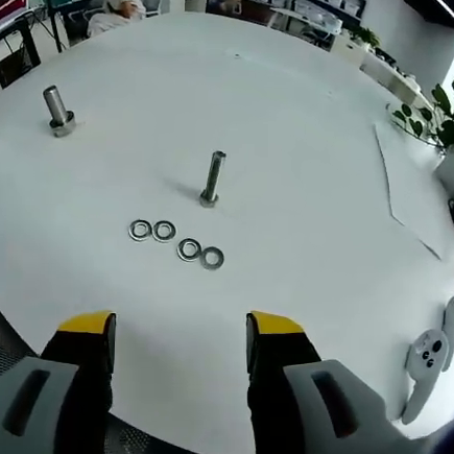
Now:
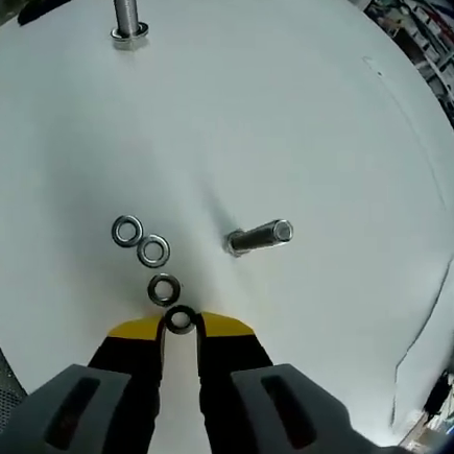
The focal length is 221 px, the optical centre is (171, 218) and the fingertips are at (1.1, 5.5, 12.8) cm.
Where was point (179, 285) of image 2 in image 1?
[193, 241]
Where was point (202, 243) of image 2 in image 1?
[188, 210]
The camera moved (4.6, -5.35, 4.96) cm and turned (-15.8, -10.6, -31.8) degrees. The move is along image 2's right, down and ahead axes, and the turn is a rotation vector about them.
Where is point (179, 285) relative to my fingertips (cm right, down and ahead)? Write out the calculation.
In image 1: (193, 241)
Lens distortion: small
Corrected for the turn = (193, 241) rotated by (15.8, 10.6, 31.8) degrees = (234, 202)
Disparity in y = 202 - 285 = -83 px
Pixels from centre = 202 - 218 = -16 px
Depth = (focal length × move down - pixels from centre × move ahead) / disparity = (221 × (-5.35) - (-16) × 4.96) / (-83) = (-1182.35 - (-79.36)) / (-83) = -1102.99 / (-83) = 13.3 cm
Right of the camera = (x - centre x) × depth / focal length = (179 - 171) × 13.3 / 221 = 0.5 cm
Down from the camera = (y - centre y) × depth / focal length = (285 - 218) × 13.3 / 221 = 4.0 cm
Offset = (right, down, depth) - fingertips = (0.5, 4.0, 13.3) - (1.1, 5.5, 12.8) = (-0.6, -1.5, 0.5) cm
Would closing now pinch that exact spot? maybe
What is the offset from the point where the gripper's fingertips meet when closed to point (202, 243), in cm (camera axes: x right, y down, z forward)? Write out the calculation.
In image 1: (188, 210)
Lens distortion: small
Corrected for the turn = (188, 210) rotated by (15.8, 10.6, 31.8) degrees = (249, 172)
Disparity in y = 172 - 243 = -71 px
Pixels from centre = 172 - 218 = -46 px
Depth = (focal length × move down - pixels from centre × move ahead) / disparity = (221 × (-5.35) - (-46) × 4.96) / (-71) = (-1182.35 - (-228.16)) / (-71) = -954.19 / (-71) = 13.4 cm
Right of the camera = (x - centre x) × depth / focal length = (202 - 171) × 13.4 / 221 = 1.9 cm
Down from the camera = (y - centre y) × depth / focal length = (243 - 218) × 13.4 / 221 = 1.5 cm
Offset = (right, down, depth) - fingertips = (1.9, 1.5, 13.4) - (1.1, 5.5, 12.8) = (0.8, -4.0, 0.6) cm
Would closing now pinch that exact spot? no
